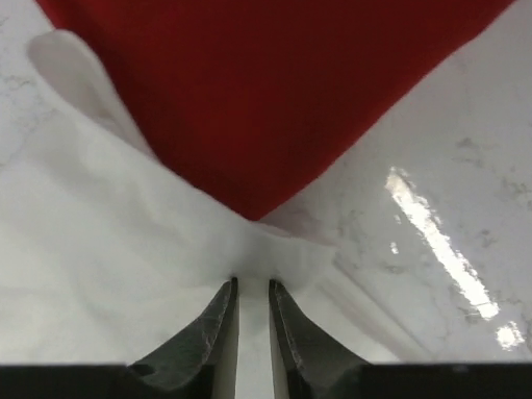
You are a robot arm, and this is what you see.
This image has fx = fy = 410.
(1) What lateral offset do the fingertips have to make up to be aligned with the white cloth seen at 92,253? Measure in inches.
Solution: 2.6 inches left
(2) How far must the jaws travel forward to reach the level of the white cloth seen at 92,253? Measure in inches.
Solution: 0.8 inches
